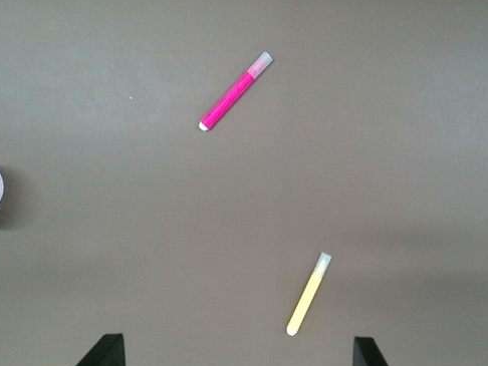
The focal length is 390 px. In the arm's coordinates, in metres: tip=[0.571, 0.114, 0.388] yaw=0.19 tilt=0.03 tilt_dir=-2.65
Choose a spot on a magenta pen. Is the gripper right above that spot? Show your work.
Magenta pen: at (264, 59)
Spot straight below the gripper: (267, 211)
Error right in the image ≈ -0.001 m
Error up in the image ≈ 0.207 m
Image right, in the arm's axes = (cos(yaw), sin(yaw)) = (cos(0.19), sin(0.19)) = (0.982, 0.189)
Image up, in the arm's axes = (-sin(yaw), cos(yaw)) = (-0.189, 0.982)
Move = error right × image right + error up × image up = -0.001 × (0.982, 0.189) + 0.207 × (-0.189, 0.982) = (-0.040, 0.203) m
New position = tip + move = (0.571, 0.114) + (-0.040, 0.203) = (0.531, 0.317) m
Distance to move = √((-0.040)² + 0.203²) = 0.207 m
Lined up (within 0.02 m)? 0.207 ≥ 0.02, so no
